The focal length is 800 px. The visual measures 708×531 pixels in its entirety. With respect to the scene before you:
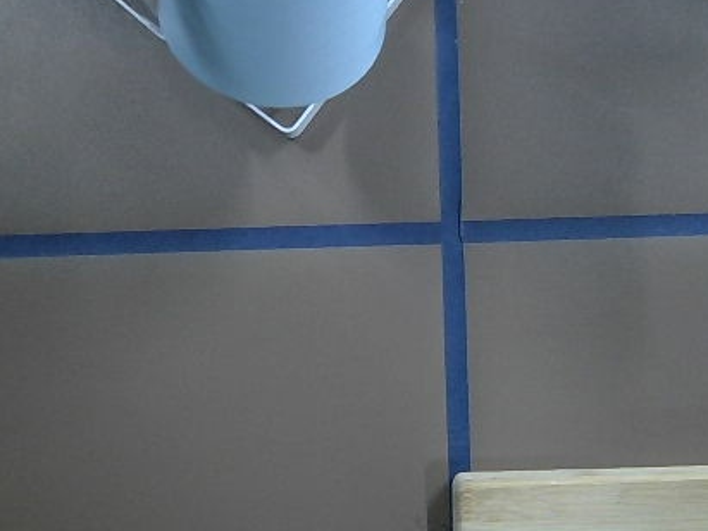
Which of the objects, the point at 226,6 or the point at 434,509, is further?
the point at 434,509

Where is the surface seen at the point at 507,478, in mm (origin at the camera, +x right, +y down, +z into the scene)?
(66, 91, 338)

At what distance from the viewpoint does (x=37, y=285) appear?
35.7cm

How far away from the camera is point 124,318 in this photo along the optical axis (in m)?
0.356

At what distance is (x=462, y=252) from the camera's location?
0.352 metres

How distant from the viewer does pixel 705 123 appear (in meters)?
0.350

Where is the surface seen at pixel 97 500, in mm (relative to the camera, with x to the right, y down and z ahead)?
(-112, 103, 354)

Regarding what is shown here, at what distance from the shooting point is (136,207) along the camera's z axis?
0.357 meters

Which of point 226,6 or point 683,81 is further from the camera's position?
point 683,81

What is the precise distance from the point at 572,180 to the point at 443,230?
0.202ft

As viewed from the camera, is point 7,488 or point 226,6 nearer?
point 226,6

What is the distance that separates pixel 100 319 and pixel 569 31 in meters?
0.242

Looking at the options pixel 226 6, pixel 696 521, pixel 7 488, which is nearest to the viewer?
pixel 226 6

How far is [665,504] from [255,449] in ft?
0.584

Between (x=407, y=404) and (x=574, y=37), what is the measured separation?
179mm

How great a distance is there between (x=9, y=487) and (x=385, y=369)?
0.171 metres

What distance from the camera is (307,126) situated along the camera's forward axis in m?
0.356

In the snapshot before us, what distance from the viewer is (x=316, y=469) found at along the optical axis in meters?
0.351

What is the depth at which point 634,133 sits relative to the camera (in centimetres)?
35.1

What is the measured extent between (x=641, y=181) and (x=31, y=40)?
10.82 inches

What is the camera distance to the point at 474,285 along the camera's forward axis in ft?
1.154

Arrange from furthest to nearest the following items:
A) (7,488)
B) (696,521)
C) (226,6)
(7,488) > (696,521) > (226,6)

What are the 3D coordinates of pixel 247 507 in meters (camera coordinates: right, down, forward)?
(-0.047, 0.106, 0.352)
